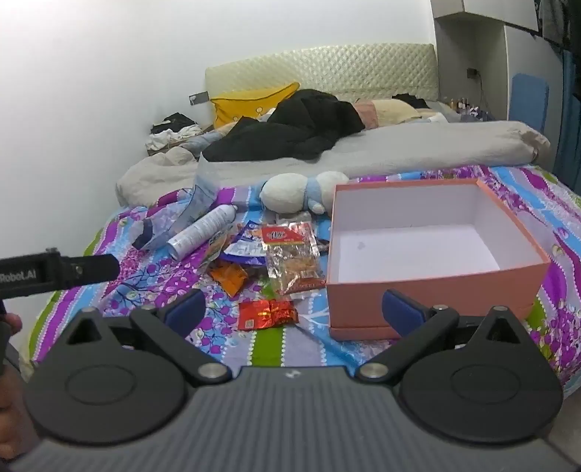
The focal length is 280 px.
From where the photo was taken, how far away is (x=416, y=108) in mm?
1275

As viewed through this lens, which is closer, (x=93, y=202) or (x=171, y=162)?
(x=171, y=162)

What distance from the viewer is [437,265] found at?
0.478 metres

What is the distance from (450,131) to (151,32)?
237.3 centimetres

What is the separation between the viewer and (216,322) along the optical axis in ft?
1.468

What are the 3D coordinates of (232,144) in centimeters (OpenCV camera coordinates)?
(-21.9, -34.6, 98.7)

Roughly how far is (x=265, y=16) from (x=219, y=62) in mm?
523

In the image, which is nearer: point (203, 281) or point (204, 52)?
point (203, 281)

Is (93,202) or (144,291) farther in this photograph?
(93,202)

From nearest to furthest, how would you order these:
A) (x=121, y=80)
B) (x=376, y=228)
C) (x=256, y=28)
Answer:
(x=376, y=228) < (x=121, y=80) < (x=256, y=28)

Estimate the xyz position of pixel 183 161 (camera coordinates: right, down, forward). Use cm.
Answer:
(-47.1, -32.5, 111.4)

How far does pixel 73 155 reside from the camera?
1077 mm

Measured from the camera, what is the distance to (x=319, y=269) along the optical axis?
0.511 metres

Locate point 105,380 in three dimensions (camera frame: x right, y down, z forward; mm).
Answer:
(-42, 33, 46)

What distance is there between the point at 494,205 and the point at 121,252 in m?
0.926

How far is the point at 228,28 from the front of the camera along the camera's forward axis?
1660 millimetres

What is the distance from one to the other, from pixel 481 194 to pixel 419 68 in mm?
1738

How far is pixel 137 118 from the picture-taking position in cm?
166.6

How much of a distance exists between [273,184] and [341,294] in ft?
1.356

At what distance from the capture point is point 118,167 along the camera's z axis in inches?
58.31

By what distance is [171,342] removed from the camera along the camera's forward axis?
6.7cm

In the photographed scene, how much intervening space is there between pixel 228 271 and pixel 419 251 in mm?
391

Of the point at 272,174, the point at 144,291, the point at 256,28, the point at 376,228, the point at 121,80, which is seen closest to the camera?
the point at 144,291
